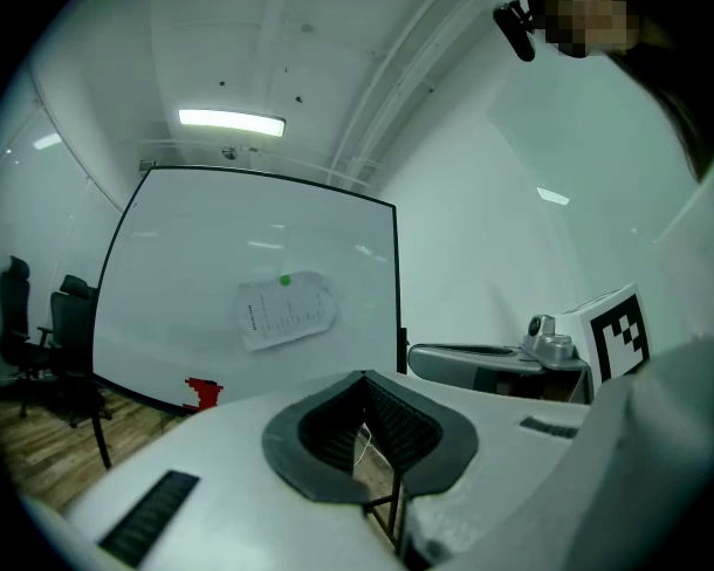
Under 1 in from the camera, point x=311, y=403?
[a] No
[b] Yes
[a]
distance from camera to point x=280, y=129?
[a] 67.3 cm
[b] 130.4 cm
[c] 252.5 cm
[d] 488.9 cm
[b]
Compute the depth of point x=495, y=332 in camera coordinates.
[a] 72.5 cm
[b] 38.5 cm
[a]
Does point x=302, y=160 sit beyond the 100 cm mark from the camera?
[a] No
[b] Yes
[b]
